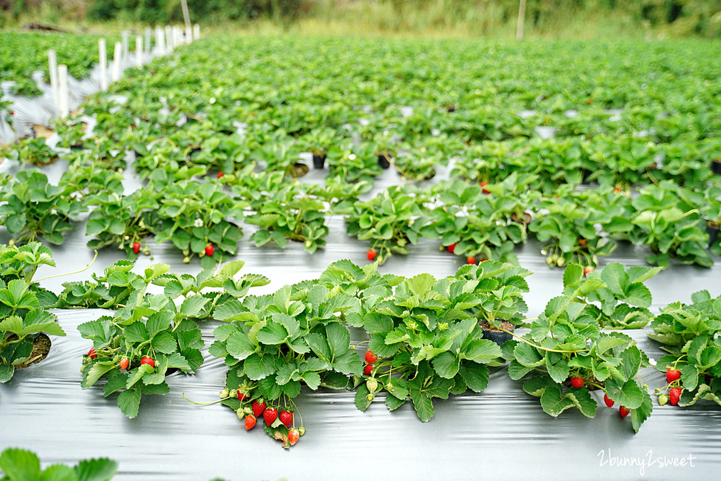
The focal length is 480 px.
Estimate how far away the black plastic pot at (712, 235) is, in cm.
303.1
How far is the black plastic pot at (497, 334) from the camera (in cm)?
194.8
